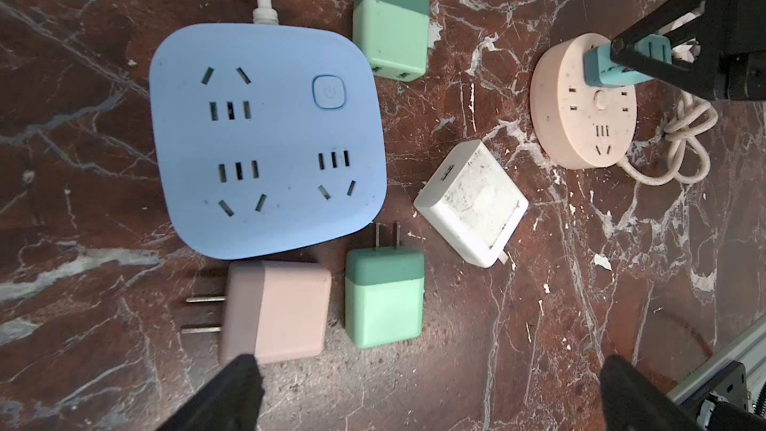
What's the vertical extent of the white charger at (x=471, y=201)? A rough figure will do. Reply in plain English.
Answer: The white charger at (x=471, y=201) rises 3 cm from the tabletop.
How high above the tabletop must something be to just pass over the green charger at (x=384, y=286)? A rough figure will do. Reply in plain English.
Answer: The top of the green charger at (x=384, y=286) is 3 cm above the tabletop.
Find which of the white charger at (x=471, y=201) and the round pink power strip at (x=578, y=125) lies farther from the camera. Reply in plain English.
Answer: Measured from the camera, the farther of the white charger at (x=471, y=201) and the round pink power strip at (x=578, y=125) is the round pink power strip.
